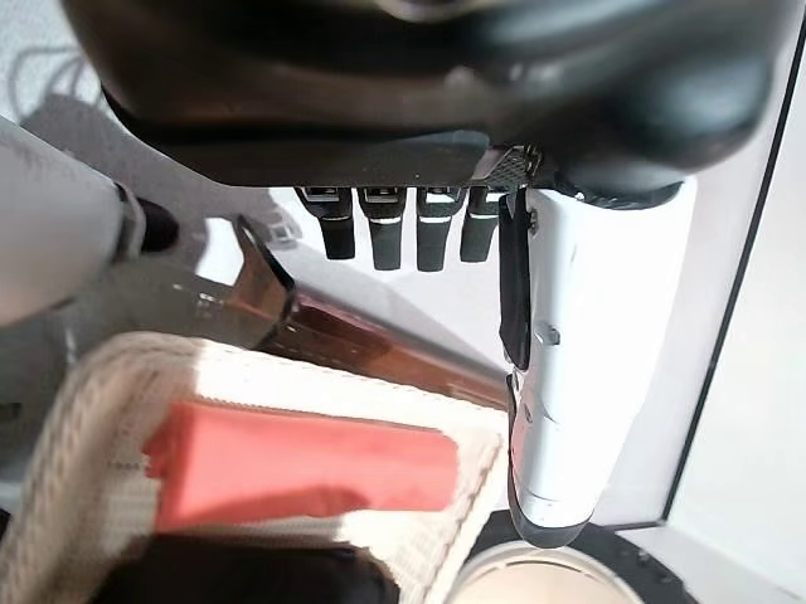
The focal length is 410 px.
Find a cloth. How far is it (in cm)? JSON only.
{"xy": [180, 569], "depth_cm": 25.6}
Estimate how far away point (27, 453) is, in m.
0.452
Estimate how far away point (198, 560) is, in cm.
26.5
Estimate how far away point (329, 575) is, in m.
0.316
